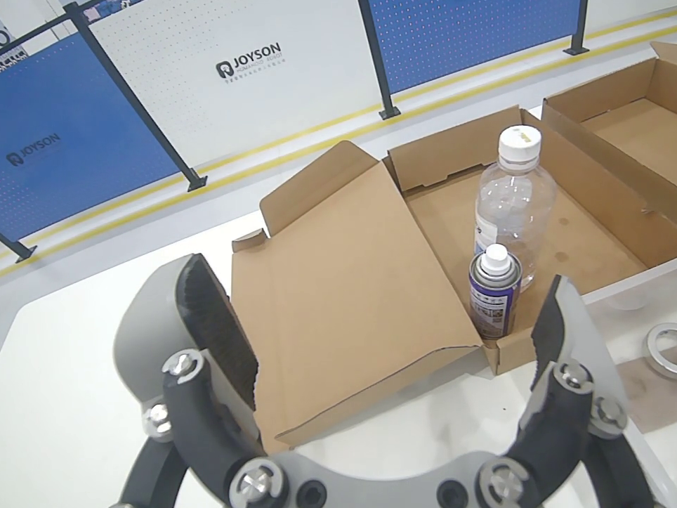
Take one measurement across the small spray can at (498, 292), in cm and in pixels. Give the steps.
True size ≈ 4.2 cm
Endpoints: (469, 287), (518, 296)
Size in pixels = √((518 − 469)² + (296 − 287)²) = 50 px
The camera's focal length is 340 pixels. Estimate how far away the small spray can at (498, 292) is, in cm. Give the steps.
Distance from the camera = focal length × true size ÷ size in pixels = 340 × 4.2 ÷ 50 = 28.6 cm
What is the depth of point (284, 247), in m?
0.480
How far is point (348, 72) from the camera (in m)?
2.179
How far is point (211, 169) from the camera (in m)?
2.414
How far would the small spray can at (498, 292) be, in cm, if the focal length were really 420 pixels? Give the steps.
Distance from the camera = focal length × true size ÷ size in pixels = 420 × 4.2 ÷ 50 = 35.3 cm
